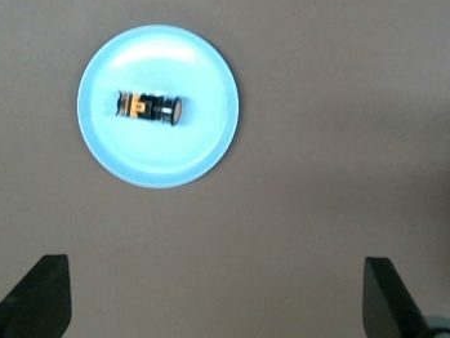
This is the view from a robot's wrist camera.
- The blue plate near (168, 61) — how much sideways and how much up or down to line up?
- Needs 8.3 cm to the left and 6.5 cm up to point at the blue plate.
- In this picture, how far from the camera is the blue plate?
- It's roughly 58.3 cm from the lens.
